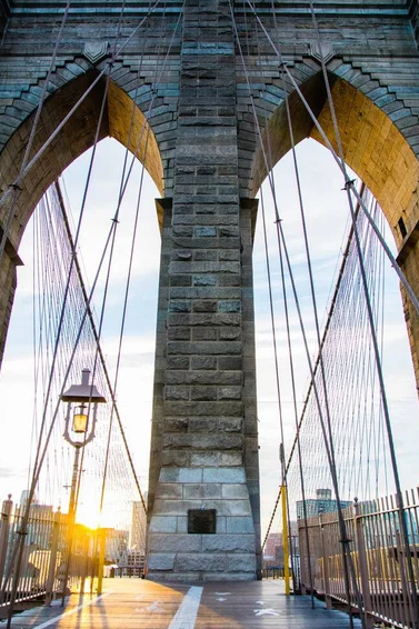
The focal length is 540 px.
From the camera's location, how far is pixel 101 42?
9.14 m

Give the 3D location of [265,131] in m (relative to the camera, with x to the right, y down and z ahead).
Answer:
(0.86, -2.82, 8.25)

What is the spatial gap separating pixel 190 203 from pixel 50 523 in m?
4.00

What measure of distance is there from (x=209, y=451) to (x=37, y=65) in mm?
7285

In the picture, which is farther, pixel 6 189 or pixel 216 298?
pixel 6 189

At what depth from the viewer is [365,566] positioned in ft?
10.3

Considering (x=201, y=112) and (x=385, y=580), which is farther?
(x=201, y=112)

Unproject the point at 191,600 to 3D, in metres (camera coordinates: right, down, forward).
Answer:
(-0.11, 1.78, 3.34)

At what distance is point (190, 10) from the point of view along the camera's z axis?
335 inches

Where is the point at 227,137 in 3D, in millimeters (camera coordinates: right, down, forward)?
(236, -2348, 7087)

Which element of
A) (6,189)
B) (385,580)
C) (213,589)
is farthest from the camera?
(6,189)

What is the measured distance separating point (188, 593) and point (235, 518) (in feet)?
4.24

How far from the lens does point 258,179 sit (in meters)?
8.72

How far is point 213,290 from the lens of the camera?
6.19m

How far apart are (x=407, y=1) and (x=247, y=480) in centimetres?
869

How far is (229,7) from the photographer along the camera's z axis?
8.53m

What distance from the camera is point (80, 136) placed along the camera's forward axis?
9892mm

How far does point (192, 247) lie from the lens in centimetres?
642

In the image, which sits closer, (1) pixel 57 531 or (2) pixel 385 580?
(2) pixel 385 580

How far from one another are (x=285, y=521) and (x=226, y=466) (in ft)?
2.86

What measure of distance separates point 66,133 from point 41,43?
155 centimetres

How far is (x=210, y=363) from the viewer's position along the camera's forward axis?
19.0 ft

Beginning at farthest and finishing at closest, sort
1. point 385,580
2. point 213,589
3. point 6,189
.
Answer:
point 6,189, point 213,589, point 385,580
